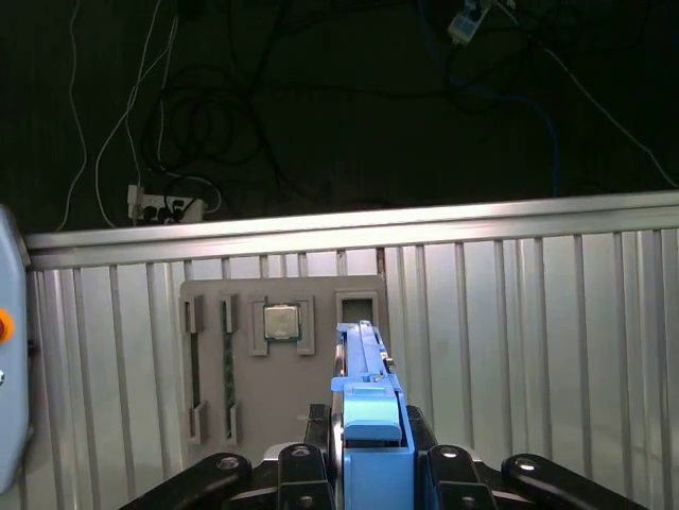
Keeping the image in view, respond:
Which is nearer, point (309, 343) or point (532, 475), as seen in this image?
point (532, 475)

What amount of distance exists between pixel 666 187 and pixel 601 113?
29.9 centimetres

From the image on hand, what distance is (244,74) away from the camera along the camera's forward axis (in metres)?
1.26

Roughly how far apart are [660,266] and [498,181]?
0.88 metres

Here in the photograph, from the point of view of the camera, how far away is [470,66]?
1.24m

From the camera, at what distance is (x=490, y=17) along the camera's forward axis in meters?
1.23

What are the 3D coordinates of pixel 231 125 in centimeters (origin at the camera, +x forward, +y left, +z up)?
(126.7, 32.6, 40.8)

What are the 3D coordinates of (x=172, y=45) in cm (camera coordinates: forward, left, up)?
(127.1, 51.1, 65.8)

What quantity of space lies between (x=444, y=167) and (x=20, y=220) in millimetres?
1324

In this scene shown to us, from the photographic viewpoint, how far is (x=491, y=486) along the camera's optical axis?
105mm

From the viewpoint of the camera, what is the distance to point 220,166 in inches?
50.05

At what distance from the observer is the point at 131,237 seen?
43.4cm

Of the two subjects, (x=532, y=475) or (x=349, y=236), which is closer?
(x=532, y=475)

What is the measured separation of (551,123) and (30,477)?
140.9 cm

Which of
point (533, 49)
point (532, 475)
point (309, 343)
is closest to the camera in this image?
point (532, 475)

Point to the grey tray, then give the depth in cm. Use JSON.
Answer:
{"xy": [212, 308], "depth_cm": 42.2}

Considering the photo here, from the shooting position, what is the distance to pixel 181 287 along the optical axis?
1.404 ft

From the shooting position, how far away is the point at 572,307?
1.392ft

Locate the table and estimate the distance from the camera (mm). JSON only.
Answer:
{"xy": [530, 319], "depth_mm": 426}
